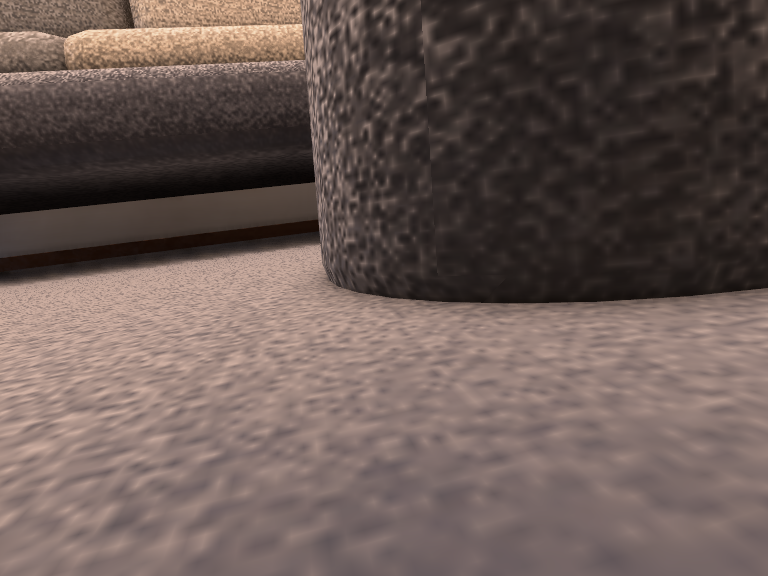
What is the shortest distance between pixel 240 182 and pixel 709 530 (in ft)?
4.639

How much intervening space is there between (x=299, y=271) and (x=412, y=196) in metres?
0.259

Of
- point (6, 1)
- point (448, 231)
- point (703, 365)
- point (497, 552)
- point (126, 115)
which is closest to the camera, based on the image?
point (497, 552)

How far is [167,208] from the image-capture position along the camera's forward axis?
191.9 centimetres

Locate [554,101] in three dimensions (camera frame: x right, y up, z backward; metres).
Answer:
(0.082, 0.090, -0.198)

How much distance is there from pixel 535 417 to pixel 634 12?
0.618 ft

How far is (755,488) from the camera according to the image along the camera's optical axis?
0.077 m

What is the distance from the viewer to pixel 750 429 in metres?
0.094

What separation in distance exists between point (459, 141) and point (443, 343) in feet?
0.373

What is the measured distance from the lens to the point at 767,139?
0.184 meters

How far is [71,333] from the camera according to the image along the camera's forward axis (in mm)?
286

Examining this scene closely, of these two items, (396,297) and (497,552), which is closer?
(497,552)

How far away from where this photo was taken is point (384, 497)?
3.39 inches

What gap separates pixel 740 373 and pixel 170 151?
0.884 meters

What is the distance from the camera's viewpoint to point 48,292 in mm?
575

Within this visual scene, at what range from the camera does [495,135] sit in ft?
0.692

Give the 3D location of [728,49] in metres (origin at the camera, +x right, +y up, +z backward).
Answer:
(0.152, 0.105, -0.180)

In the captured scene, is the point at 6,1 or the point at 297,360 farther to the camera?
the point at 6,1

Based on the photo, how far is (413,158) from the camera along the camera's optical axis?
0.787 ft

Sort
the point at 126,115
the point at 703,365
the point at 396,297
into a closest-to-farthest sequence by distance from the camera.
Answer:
the point at 703,365 < the point at 396,297 < the point at 126,115

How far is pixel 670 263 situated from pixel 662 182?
1.51 inches

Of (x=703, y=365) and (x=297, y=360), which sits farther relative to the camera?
(x=297, y=360)

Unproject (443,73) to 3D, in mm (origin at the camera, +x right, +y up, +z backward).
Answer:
(32, 115, -220)
